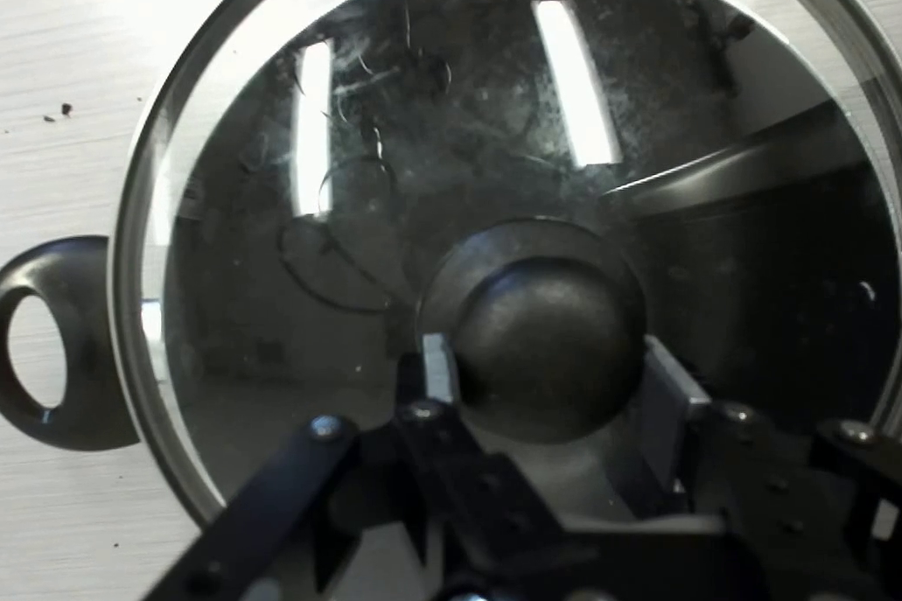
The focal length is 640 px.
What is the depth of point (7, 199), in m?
0.340
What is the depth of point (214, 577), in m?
0.084
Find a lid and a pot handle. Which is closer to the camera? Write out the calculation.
Lid: at (544, 173), depth ≈ 19.7 cm
Pot handle: at (58, 271), depth ≈ 22.9 cm
Depths: 19.7 < 22.9
Closer to the camera: lid
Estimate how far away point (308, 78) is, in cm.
19.7
